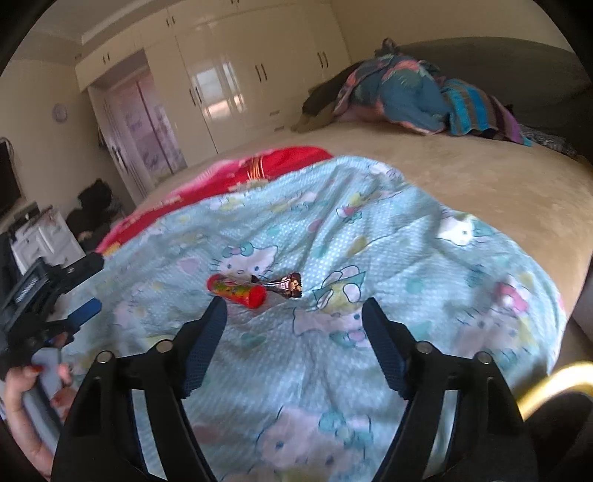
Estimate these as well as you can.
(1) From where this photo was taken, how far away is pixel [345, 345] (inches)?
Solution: 7.5 inches.
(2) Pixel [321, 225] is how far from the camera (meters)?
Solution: 0.340 meters.
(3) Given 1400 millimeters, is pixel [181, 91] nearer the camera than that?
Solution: No.
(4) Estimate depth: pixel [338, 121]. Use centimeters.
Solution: 138.9 centimeters.
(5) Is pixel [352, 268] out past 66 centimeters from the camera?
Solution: No.
